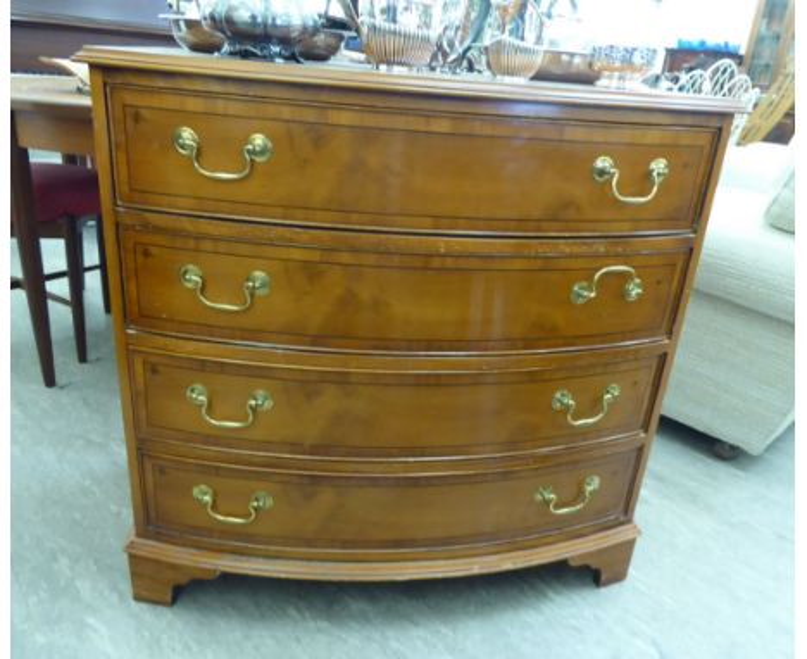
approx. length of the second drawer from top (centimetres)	70.6
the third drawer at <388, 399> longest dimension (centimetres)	69.8
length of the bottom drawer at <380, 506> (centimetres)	68.5
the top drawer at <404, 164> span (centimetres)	71.1
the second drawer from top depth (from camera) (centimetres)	115.6
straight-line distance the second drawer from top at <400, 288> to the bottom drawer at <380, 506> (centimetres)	33.3
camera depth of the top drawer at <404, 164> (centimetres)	109.3
